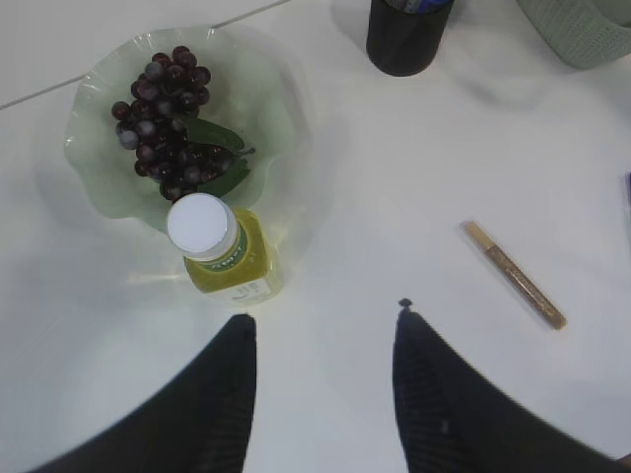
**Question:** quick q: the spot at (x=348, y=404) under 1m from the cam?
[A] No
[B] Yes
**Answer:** [B] Yes

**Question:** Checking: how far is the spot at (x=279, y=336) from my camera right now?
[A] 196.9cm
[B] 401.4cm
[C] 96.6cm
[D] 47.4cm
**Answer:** [D] 47.4cm

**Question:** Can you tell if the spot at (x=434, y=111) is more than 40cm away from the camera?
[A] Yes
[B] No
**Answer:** [A] Yes

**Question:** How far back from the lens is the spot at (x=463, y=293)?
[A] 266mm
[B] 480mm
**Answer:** [B] 480mm

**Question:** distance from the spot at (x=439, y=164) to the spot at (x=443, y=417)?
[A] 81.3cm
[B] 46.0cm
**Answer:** [B] 46.0cm

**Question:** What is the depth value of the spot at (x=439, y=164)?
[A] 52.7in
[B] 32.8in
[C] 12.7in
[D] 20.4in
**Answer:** [D] 20.4in

